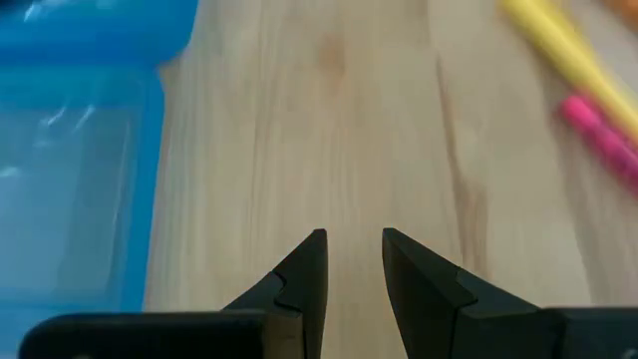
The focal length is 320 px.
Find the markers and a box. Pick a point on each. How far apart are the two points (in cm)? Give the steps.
Markers: pixel (588, 91), depth ≈ 14.1 cm
Box: pixel (75, 150), depth ≈ 16.5 cm
Difference in the image plane ≈ 24.6 cm
Depth difference = 16.5 − 14.1 = 2.4 cm
Straight-line distance = √(difference in the image plane² + depth difference²) = √(24.6² + 2.4²) = 24.7 cm
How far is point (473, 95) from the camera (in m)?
0.150
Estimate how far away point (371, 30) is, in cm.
16.6
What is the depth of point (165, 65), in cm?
17.4
